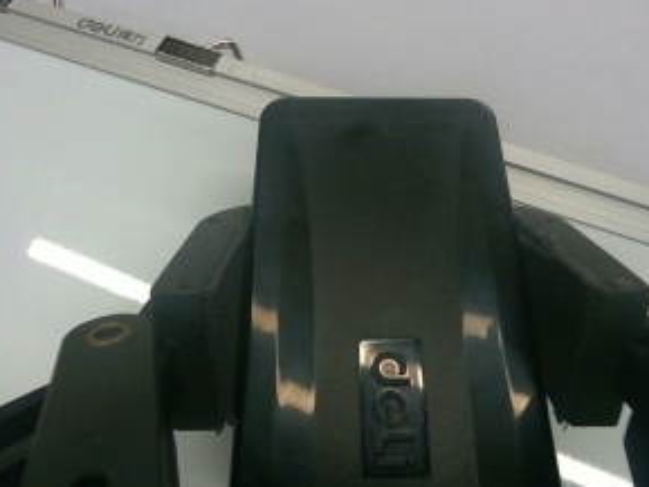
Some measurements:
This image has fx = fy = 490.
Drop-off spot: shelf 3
**Question:** So how far is the black board eraser @ (378, 317) from the spot at pixel (542, 178)? (in cm) Number only.
**Answer:** 8.4

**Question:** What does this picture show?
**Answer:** A gripper holds a dark plastic object marked "deli" in front of a glossy white board with a light metallic frame.

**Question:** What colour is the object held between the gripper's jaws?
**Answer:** It is black.

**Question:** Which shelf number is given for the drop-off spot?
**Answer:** Shelf 3

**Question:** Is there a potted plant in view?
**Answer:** No, there isn't.

